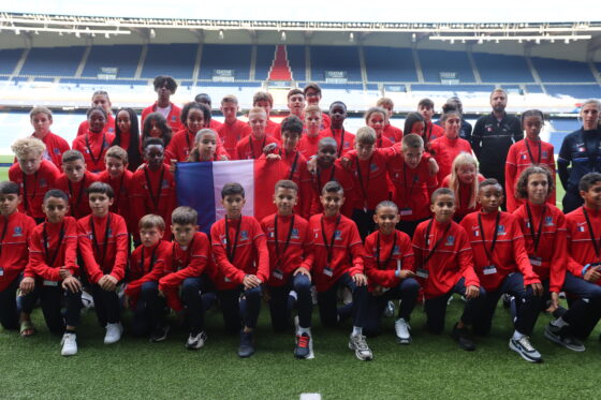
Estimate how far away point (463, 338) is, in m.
3.588
